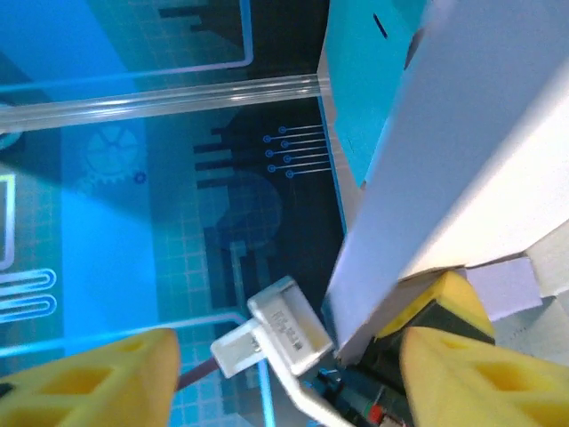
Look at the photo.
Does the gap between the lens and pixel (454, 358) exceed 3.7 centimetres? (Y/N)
Y

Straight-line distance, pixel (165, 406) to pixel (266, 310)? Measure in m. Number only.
0.079

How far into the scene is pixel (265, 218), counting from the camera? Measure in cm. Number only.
77.1

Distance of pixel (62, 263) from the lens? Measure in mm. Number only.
730

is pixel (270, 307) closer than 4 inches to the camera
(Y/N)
N

